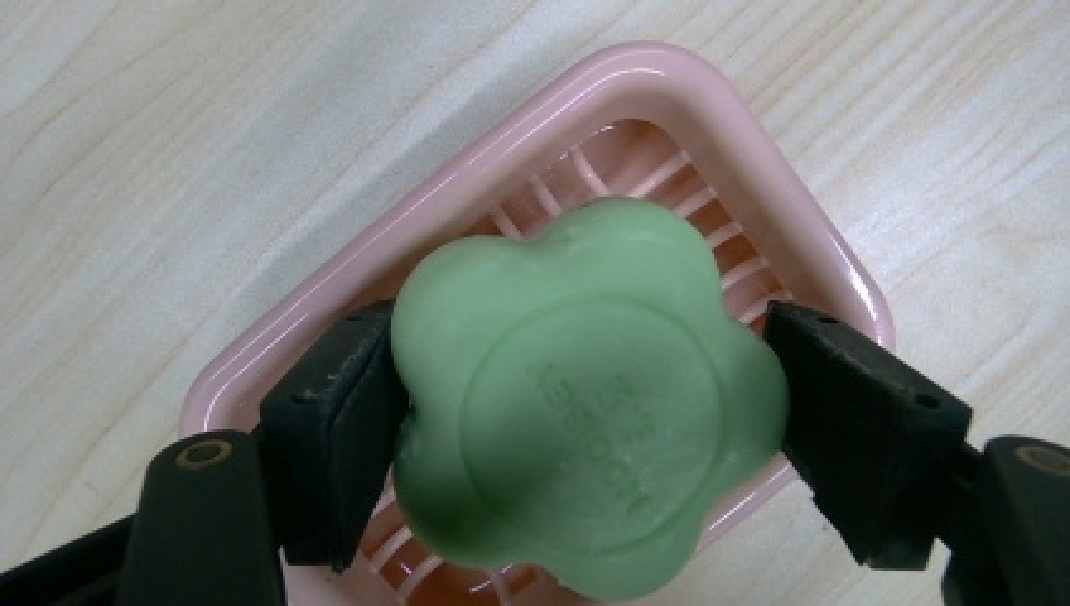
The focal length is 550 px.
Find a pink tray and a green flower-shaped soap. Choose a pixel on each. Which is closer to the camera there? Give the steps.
Pink tray: pixel (639, 130), depth: about 11.6 cm
Green flower-shaped soap: pixel (599, 392), depth: about 7.2 cm
Depths: 7.2 < 11.6
Closer: green flower-shaped soap
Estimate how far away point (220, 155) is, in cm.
12.6
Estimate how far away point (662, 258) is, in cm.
7.3
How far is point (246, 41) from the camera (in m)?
0.124
